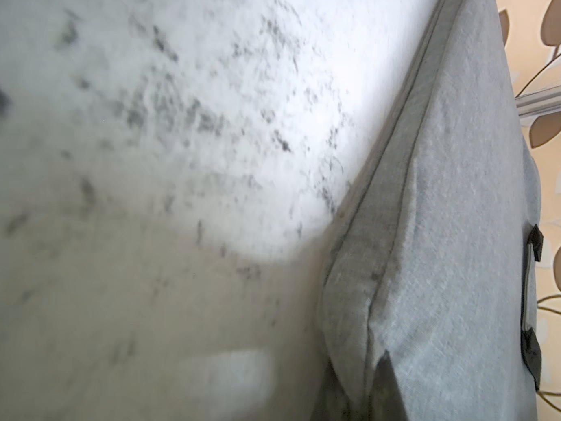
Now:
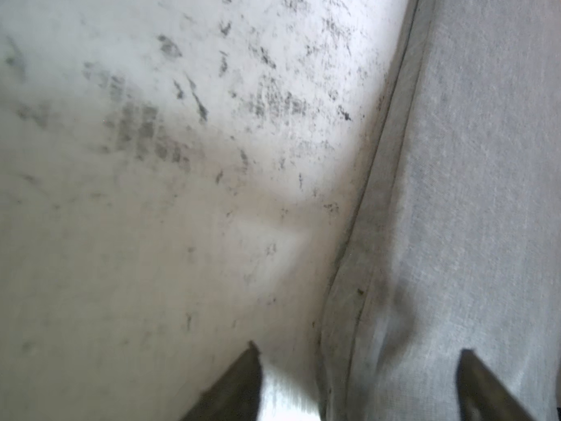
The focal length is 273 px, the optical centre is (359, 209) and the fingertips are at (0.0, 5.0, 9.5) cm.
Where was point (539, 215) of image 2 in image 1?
[507, 268]
